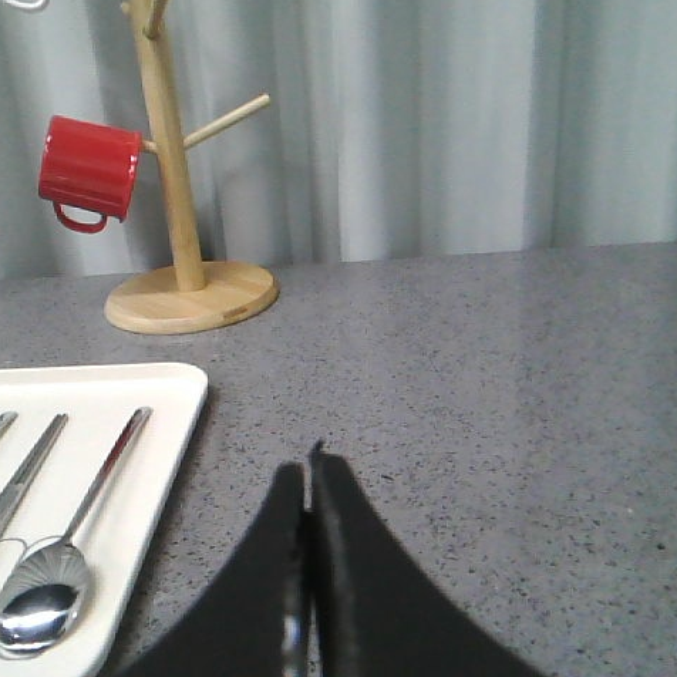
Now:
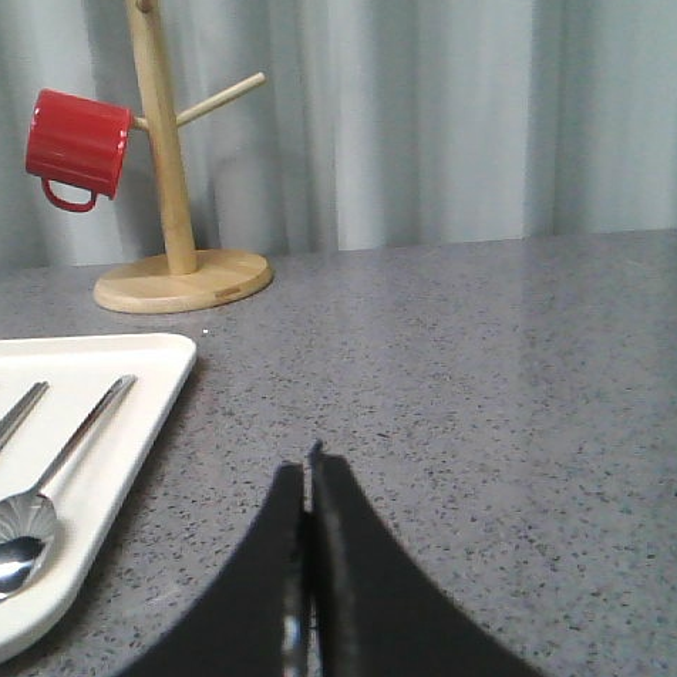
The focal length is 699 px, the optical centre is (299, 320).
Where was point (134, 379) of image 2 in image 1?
[150, 411]
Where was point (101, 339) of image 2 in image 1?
[116, 367]
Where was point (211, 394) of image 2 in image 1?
[223, 428]
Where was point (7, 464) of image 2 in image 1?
[36, 504]
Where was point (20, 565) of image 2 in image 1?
[56, 614]
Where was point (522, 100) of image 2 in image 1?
[523, 116]
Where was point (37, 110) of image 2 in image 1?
[49, 137]
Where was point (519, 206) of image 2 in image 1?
[519, 219]
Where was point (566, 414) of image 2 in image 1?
[559, 456]
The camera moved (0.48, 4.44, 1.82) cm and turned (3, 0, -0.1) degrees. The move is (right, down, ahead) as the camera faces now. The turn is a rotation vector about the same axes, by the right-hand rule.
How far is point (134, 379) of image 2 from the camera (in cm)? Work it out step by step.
Match in image 1: (150, 411)
Lens distortion: small
Without the rotation = (150, 411) rotated by (-3, 0, 0.1) degrees = (149, 448)
Parallax in y = 448 - 379 = 69 px
Pixels from centre = 448 - 320 = 128 px
Depth = (focal length * move down - pixels from centre * move ahead) / parallax = (699 * 4.44 - 128 * 1.82) / 69 = (3103.56 - 232.96) / 69 = 2870.6 / 69 = 41.6 cm
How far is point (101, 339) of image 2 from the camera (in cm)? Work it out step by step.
Match in image 1: (116, 367)
Lens distortion: small
Without the rotation = (116, 367) rotated by (-3, 0, 0.1) degrees = (115, 404)
Parallax in y = 404 - 339 = 65 px
Pixels from centre = 404 - 320 = 84 px
Depth = (focal length * move down - pixels from centre * move ahead) / parallax = (699 * 4.44 - 84 * 1.82) / 65 = (3103.56 - 152.88) / 65 = 2950.68 / 65 = 45.4 cm
